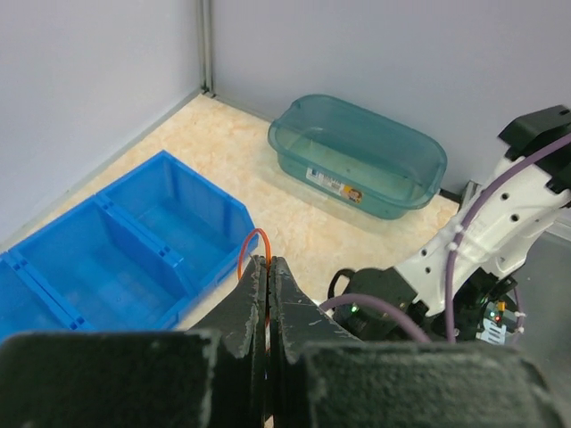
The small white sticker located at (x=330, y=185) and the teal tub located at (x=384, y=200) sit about 11.5 centimeters from each other.
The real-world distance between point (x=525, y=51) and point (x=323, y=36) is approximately 38.6 centimeters.
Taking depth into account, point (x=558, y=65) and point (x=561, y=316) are 44.7 centimeters apart.
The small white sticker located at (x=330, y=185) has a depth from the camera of 80.7 centimeters.
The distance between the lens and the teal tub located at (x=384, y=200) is 75.6 centimeters.
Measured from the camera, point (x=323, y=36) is 84.4 centimeters away.
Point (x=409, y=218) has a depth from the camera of 83.1 centimeters.
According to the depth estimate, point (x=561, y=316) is 72.0 centimeters from the camera.
